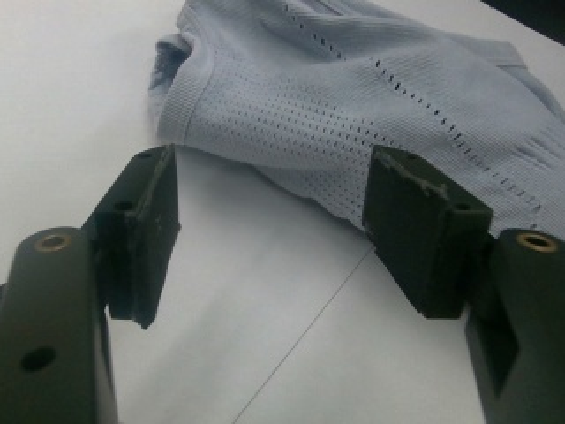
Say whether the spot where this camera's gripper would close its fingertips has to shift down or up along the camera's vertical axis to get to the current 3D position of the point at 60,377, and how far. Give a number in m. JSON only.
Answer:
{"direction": "down", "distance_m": 0.020}

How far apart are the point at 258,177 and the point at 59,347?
0.167m

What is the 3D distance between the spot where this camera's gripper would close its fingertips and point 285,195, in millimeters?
100

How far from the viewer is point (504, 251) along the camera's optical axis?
79mm

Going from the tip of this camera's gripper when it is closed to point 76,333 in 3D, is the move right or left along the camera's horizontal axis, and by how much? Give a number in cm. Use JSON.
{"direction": "left", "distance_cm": 3.0}

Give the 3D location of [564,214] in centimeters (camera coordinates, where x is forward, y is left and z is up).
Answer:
(17.8, -12.2, -0.1)

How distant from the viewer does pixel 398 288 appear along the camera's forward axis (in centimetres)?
19.9

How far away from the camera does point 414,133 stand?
0.598 feet

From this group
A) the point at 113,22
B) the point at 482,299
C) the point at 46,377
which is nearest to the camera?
the point at 46,377

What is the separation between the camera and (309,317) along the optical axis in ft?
0.584

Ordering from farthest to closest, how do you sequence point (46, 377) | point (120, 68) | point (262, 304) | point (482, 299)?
1. point (120, 68)
2. point (262, 304)
3. point (482, 299)
4. point (46, 377)

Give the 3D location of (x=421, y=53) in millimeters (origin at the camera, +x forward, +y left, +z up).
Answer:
(195, -68, 78)

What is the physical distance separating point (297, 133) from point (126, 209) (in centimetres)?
11.5

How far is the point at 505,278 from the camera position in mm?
76

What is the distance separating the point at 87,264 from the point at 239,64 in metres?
0.157

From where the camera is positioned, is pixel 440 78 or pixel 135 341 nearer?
pixel 135 341

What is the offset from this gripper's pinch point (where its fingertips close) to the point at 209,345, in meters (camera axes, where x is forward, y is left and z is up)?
(0.047, 0.030, -0.054)

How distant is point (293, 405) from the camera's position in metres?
0.156

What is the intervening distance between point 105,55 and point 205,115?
0.104 metres

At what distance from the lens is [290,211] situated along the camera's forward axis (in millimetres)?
207

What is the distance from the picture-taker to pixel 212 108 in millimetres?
183

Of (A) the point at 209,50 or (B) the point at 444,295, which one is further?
(A) the point at 209,50

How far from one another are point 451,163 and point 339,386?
11.2 centimetres

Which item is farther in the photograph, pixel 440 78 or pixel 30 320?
pixel 440 78

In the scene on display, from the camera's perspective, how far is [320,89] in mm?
190

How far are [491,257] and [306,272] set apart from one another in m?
0.113

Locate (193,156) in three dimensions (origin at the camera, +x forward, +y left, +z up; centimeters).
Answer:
(20.9, 5.0, 3.1)
